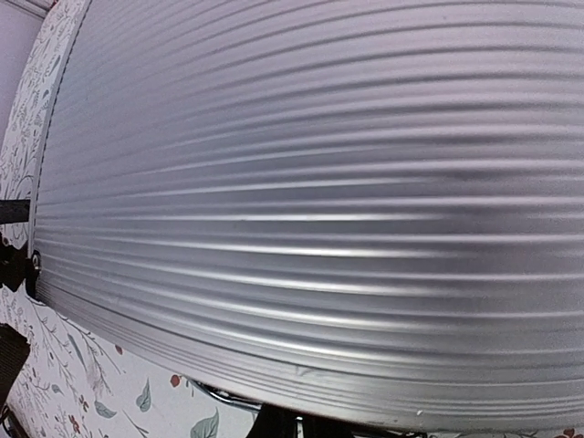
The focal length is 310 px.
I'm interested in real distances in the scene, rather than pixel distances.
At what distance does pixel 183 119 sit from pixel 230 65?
0.014 metres

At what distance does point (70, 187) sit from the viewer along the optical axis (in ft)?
0.254

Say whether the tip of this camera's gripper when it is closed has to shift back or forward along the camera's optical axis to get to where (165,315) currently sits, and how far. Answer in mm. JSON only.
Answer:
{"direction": "back", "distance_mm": 40}

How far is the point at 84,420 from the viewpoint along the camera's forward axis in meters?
0.172

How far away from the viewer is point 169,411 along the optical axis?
0.132 m

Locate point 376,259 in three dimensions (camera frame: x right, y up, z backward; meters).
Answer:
(0.011, -0.005, -0.039)

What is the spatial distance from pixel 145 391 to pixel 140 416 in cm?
2.2

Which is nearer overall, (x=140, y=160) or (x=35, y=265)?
(x=140, y=160)

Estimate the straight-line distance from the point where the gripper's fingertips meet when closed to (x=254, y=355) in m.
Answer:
0.057

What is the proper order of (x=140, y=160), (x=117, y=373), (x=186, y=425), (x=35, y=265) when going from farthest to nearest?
(x=117, y=373) → (x=186, y=425) → (x=35, y=265) → (x=140, y=160)

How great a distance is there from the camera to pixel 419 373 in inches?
1.35

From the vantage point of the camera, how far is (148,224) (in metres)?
0.058

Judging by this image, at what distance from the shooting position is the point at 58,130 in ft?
0.288

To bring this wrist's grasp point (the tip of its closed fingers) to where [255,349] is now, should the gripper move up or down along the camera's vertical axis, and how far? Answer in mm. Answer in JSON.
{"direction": "up", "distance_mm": 32}

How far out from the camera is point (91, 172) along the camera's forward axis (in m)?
0.071

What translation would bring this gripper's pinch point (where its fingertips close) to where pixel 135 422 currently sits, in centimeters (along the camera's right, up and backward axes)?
(-9.8, -7.3, -5.1)

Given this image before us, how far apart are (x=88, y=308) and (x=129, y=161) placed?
0.041 meters

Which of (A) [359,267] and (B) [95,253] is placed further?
(B) [95,253]

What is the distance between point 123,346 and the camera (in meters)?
0.058

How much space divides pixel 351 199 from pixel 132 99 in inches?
2.32

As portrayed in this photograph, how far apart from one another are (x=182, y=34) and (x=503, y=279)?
7.7 cm

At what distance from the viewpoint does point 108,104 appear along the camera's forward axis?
0.071 m

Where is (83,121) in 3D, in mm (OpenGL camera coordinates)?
(-65, 30, -78)

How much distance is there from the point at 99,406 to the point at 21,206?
14.8 centimetres

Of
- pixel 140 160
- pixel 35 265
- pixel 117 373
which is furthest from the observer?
pixel 117 373

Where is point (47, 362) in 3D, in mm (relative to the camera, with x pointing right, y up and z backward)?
(-227, -134, -203)

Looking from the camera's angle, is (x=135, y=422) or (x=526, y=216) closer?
(x=526, y=216)
